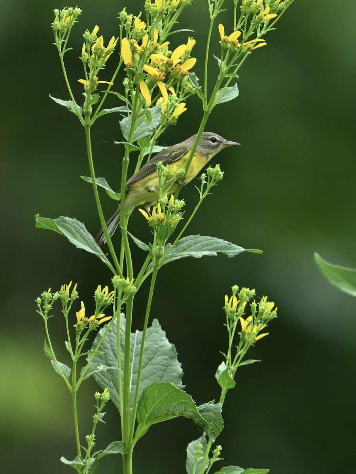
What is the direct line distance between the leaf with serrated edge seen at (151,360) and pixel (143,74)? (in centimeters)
Close to 19.0 centimeters.
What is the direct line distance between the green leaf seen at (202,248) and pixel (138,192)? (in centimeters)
Close to 16.1 centimeters.
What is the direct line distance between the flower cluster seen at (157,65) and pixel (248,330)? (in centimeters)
Close to 17.1 centimeters.
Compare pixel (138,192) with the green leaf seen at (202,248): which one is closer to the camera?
Pretty sure it's the green leaf seen at (202,248).
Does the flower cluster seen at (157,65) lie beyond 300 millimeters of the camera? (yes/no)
yes
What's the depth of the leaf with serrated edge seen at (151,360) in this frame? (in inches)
23.4 inches or so.
